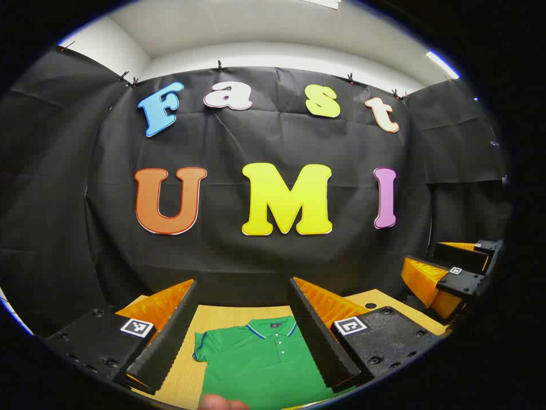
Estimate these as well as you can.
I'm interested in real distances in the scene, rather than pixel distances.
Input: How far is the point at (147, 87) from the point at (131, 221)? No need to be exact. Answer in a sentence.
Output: The point at (147, 87) and the point at (131, 221) are 0.84 m apart.
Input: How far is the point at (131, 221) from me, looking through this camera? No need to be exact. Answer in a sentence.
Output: From the viewpoint of this photo, the point at (131, 221) is 0.54 m away.
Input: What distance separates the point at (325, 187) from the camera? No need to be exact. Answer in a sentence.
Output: The point at (325, 187) is at a depth of 0.68 m.
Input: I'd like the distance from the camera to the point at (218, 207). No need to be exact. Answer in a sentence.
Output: Measured from the camera, the point at (218, 207) is 0.62 m away.
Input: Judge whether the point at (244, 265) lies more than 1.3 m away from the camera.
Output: No
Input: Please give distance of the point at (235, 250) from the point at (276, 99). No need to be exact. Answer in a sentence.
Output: The point at (235, 250) and the point at (276, 99) are 0.76 m apart.
